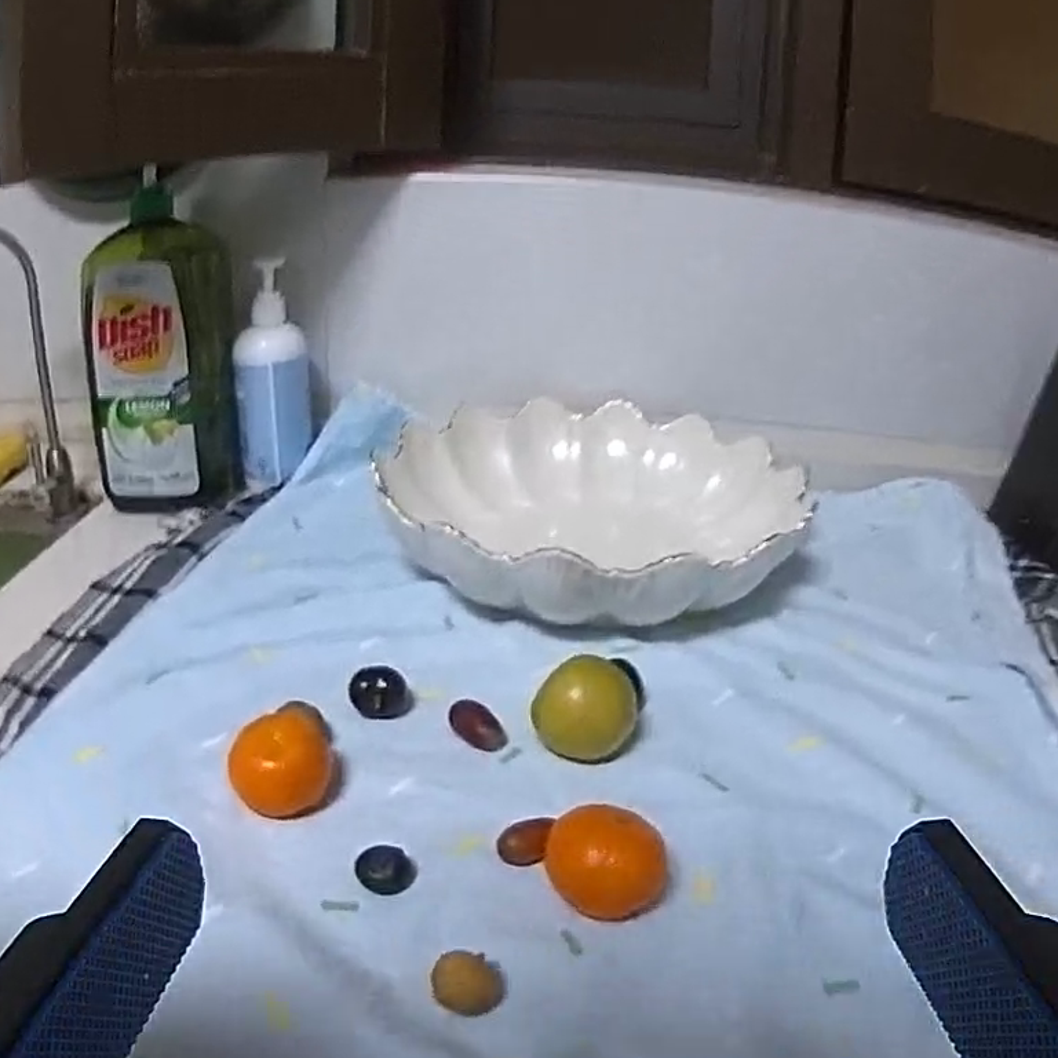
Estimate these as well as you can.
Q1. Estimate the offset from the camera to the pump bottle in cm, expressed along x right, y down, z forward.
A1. [-20.2, -14.7, 60.4]

